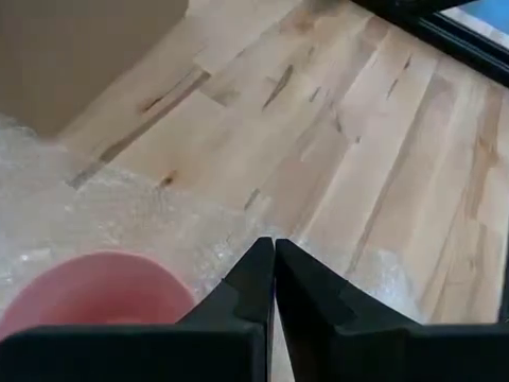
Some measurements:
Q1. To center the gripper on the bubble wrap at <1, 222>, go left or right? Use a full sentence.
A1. Compared with the jaws, the bubble wrap at <1, 222> is off to the left.

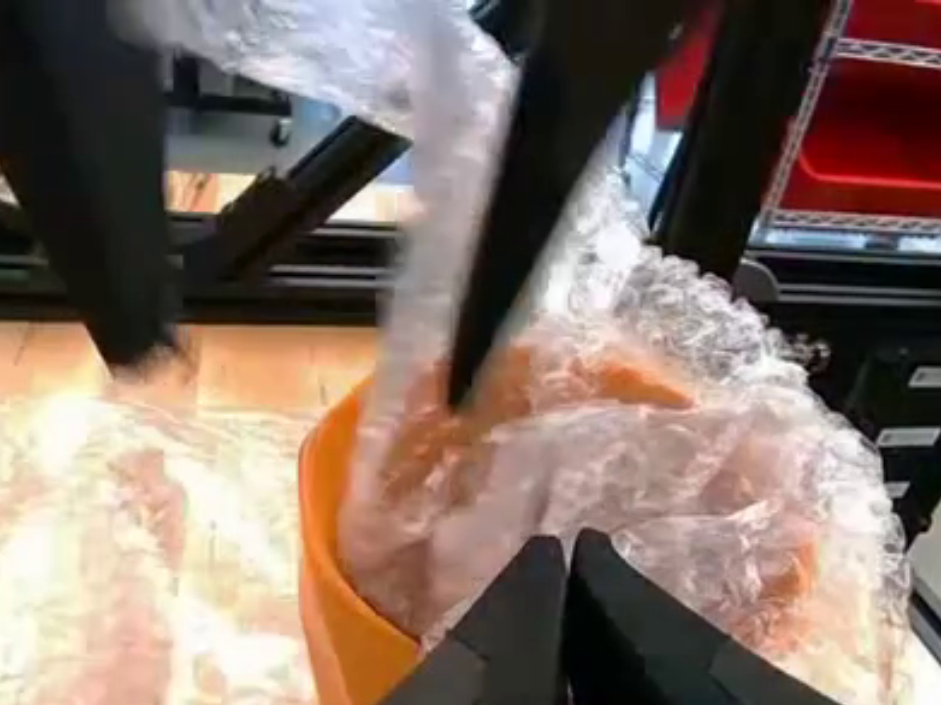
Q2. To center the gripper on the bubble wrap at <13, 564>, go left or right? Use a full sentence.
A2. Compared with the jaws, the bubble wrap at <13, 564> is off to the left.

